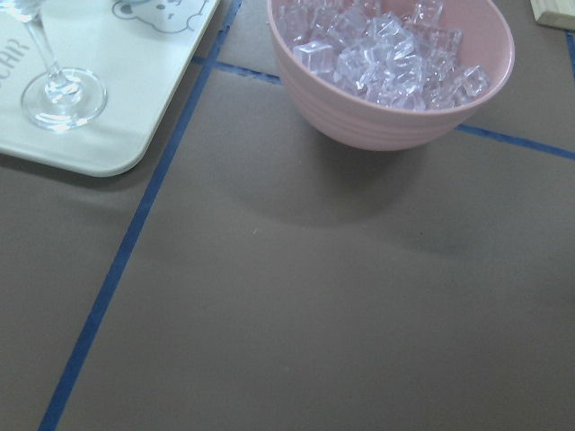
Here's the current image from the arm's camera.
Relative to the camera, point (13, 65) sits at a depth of 15 in.
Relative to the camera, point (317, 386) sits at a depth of 11 in.
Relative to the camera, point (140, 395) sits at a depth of 11 in.
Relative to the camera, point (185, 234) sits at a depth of 13 in.
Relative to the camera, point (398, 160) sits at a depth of 15 in.
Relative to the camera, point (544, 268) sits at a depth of 14 in.
